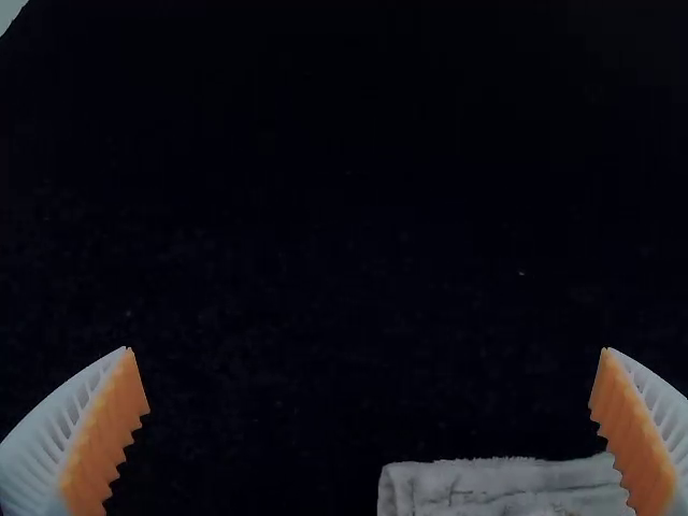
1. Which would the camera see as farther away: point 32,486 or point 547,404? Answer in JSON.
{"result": "point 547,404"}
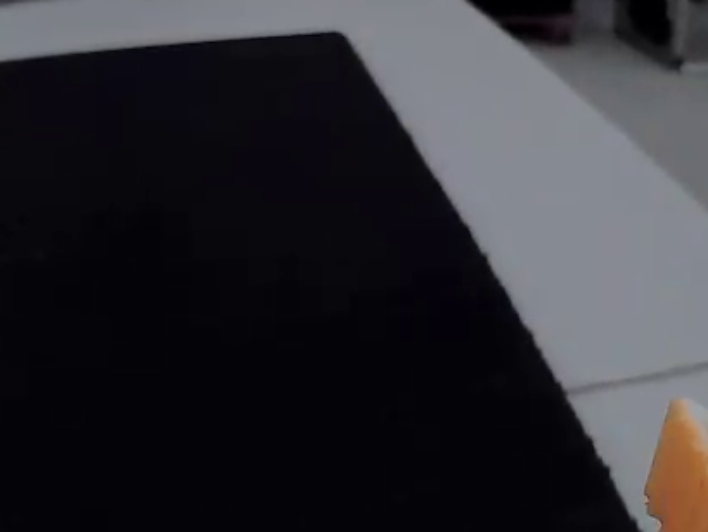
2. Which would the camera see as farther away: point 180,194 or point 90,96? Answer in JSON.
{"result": "point 90,96"}
